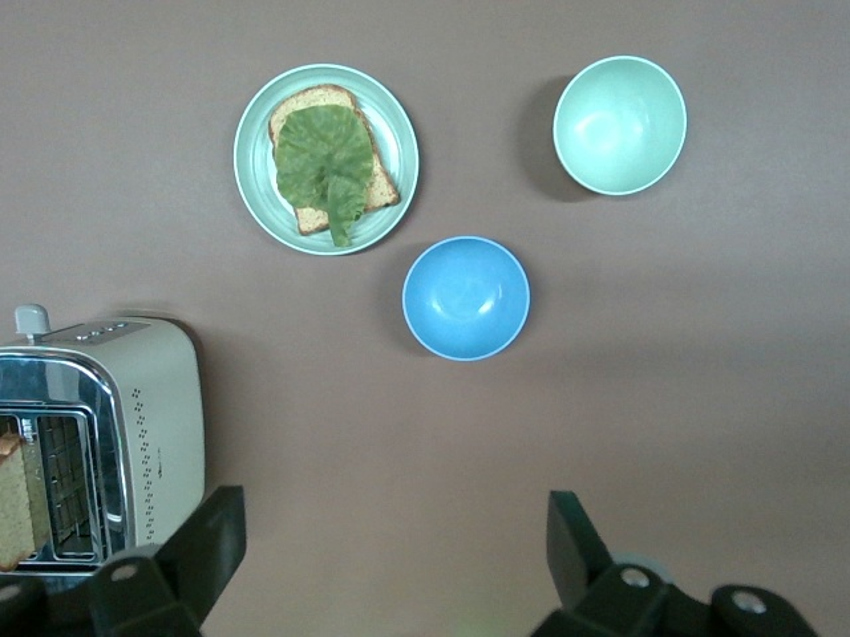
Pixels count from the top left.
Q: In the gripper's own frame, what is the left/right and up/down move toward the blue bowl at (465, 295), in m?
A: 0.051 meters right; 0.058 meters up
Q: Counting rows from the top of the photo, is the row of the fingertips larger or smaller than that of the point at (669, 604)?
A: smaller
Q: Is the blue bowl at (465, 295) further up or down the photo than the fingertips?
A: up
